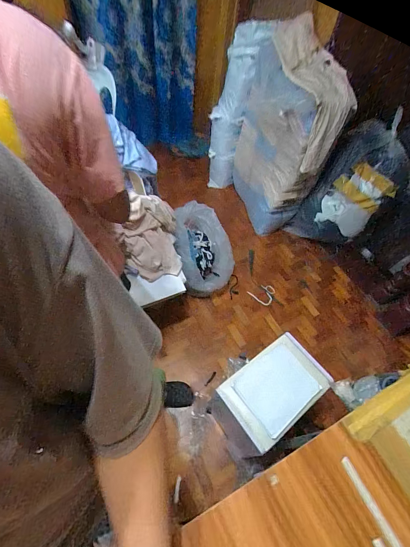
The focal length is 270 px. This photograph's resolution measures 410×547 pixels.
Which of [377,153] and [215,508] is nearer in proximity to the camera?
[215,508]

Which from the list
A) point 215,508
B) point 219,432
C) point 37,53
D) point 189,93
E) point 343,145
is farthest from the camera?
point 189,93

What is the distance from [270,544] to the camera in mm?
383

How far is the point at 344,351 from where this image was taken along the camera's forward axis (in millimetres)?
1431

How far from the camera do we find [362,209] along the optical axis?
1.603 meters

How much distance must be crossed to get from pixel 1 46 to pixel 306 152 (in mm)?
1324

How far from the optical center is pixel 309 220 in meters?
1.742

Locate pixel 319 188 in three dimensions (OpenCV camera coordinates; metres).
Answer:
(0.687, -0.510, 1.595)

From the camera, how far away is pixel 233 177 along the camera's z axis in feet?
6.496

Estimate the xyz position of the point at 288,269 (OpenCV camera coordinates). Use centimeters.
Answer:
(53.4, -2.5, 171.0)

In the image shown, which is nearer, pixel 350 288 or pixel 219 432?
pixel 219 432

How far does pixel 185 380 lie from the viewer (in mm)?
1302

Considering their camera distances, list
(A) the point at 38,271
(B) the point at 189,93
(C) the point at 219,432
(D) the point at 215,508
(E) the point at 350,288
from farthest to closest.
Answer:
(B) the point at 189,93, (E) the point at 350,288, (C) the point at 219,432, (D) the point at 215,508, (A) the point at 38,271

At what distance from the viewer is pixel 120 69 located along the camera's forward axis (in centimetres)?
178.2

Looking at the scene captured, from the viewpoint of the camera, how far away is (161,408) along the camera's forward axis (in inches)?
11.61

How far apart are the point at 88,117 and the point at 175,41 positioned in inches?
61.92

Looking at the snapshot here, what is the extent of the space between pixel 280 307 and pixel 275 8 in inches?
66.55

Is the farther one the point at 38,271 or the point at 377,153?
the point at 377,153

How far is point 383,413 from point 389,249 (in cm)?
149.8

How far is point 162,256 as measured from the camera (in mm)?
1164

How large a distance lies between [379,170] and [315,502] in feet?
5.443

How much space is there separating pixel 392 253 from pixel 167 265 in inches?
55.43

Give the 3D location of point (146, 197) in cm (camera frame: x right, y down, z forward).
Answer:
(-26.2, -34.0, 118.9)
